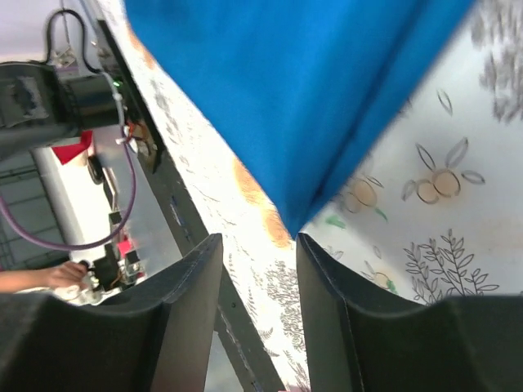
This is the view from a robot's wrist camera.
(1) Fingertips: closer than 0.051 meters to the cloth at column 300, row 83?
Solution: No
